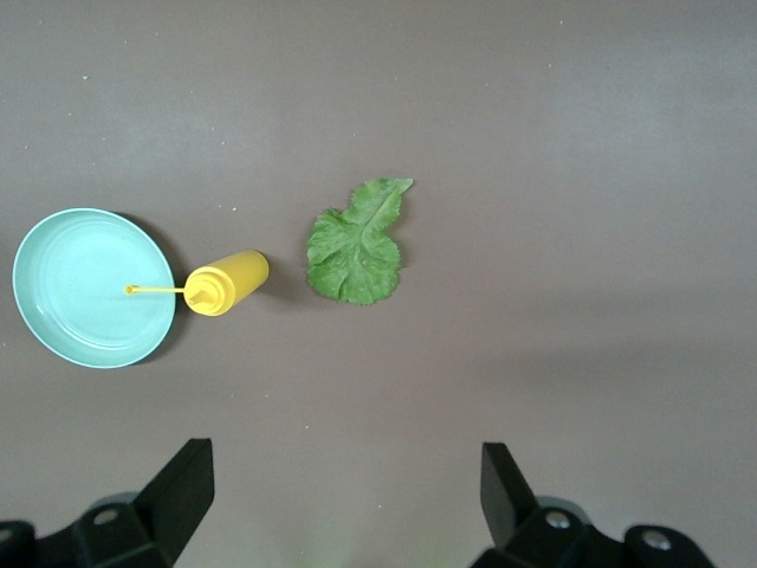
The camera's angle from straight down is 11 deg.
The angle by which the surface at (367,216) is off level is 15 deg.
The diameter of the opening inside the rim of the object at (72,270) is 0.185 m.
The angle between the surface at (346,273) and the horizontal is 9 deg.
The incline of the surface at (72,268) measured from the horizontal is 2 deg.
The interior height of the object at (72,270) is 0.018 m.
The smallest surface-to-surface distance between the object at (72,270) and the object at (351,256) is 0.164 m.
